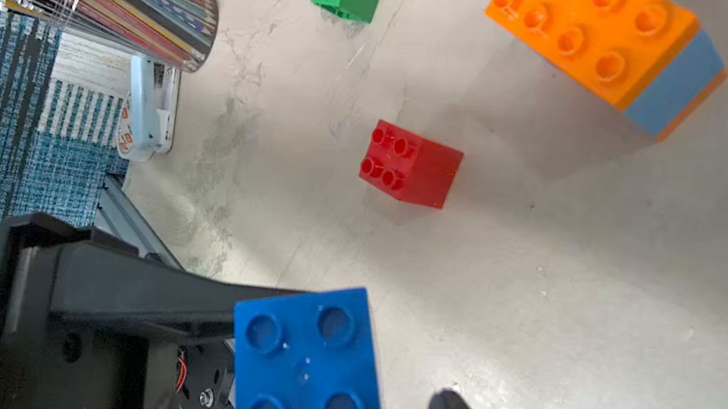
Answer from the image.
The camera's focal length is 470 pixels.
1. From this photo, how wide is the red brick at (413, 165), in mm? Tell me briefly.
The physical width of the red brick at (413, 165) comes out to 32 mm.
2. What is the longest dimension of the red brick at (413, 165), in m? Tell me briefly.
Along its longest axis, the red brick at (413, 165) measures 0.048 m.
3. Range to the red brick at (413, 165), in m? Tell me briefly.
From where the picture was taken, the red brick at (413, 165) is about 0.232 m away.
